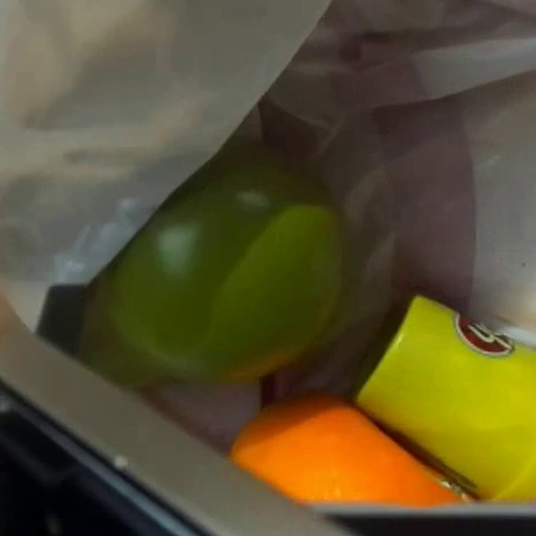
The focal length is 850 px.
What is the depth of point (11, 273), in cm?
20.4
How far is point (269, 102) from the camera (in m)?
0.229
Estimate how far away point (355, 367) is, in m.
0.265
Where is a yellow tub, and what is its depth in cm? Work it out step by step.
Location: (447, 397)
Edge pixels: (451, 480), (530, 348)
Size in pixels = √((530 − 451)² + (480 − 348)²) = 154 px
Real size ≈ 4.2 cm
Depth = focal length × real size / size in pixels = 850 × 4.2 / 154 = 23.2 cm
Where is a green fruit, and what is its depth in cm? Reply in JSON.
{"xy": [226, 287], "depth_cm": 20.1}
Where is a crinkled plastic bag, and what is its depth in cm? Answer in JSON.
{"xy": [134, 8], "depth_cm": 16.3}
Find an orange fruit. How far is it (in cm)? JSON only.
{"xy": [329, 455], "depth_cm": 22.5}
